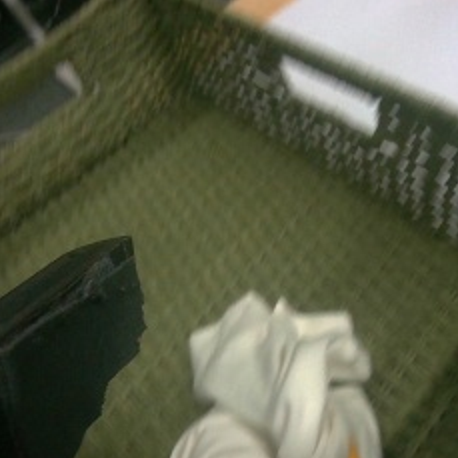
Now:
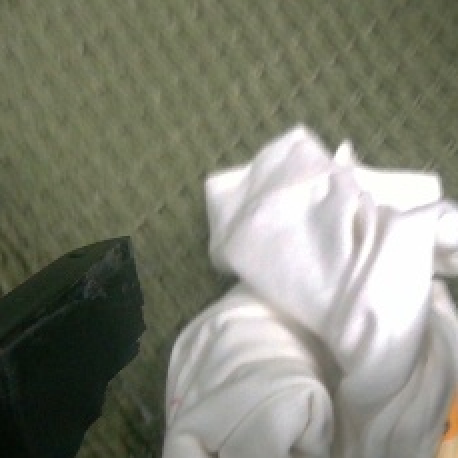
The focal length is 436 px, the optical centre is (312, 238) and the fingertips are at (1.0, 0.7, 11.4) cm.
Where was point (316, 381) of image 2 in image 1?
[263, 457]
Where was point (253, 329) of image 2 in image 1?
[221, 428]
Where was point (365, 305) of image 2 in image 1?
[284, 398]
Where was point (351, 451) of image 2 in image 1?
out of view
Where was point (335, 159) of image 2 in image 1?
[274, 311]
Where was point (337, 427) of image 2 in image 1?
out of view
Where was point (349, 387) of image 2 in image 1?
[281, 455]
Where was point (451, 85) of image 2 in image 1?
[351, 250]
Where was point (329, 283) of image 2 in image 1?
[266, 391]
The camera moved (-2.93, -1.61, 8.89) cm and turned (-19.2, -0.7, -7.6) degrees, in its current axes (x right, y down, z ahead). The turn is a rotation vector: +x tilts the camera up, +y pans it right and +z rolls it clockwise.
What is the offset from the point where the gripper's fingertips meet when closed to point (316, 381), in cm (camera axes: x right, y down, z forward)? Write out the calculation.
In image 1: (263, 457)
Lens distortion: small
With the camera's turn undone = (263, 457) rotated by (19.2, 0.7, 7.6) degrees = (256, 288)
Disparity in y = 288 - 381 = -93 px
Pixels from centre = 288 - 238 = 50 px
Depth = (focal length * move down - pixels from centre * move ahead) / disparity = (436 * (-1.61) - 50 * 8.89) / (-93) = (-701.96 - 444.5) / (-93) = -1146.46 / (-93) = 12.3 cm
Right of the camera = (x - centre x) * depth / focal length = (316 - 312) * 12.3 / 436 = 0.1 cm
Down from the camera = (y - centre y) * depth / focal length = (381 - 238) * 12.3 / 436 = 4.0 cm
From the fingertips = (right, down, depth) - fingertips = (0.1, 4.0, 12.3) - (1.0, 0.7, 11.4) = (-0.9, 3.3, 0.9) cm
Between the fingers? no
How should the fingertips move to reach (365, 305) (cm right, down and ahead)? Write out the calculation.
In image 1: (284, 398)
Lens distortion: small
With the camera's turn undone = (284, 398) rotated by (19.2, 0.7, 7.6) degrees = (281, 241)
Disparity in x = 281 - 365 = -84 px
Pixels from centre = 281 - 312 = -31 px
Depth = (focal length * move right - pixels from centre * move ahead) / disparity = (436 * (-2.93) - (-31) * 8.89) / (-84) = (-1277.48 - (-275.59)) / (-84) = -1001.89 / (-84) = 11.9 cm
Right of the camera = (x - centre x) * depth / focal length = (365 - 312) * 11.9 / 436 = 1.4 cm
Down from the camera = (y - centre y) * depth / focal length = (305 - 238) * 11.9 / 436 = 1.8 cm
From the fingertips = (right, down, depth) - fingertips = (1.4, 1.8, 11.9) - (1.0, 0.7, 11.4) = (0.4, 1.1, 0.5) cm
Between the fingers? maybe
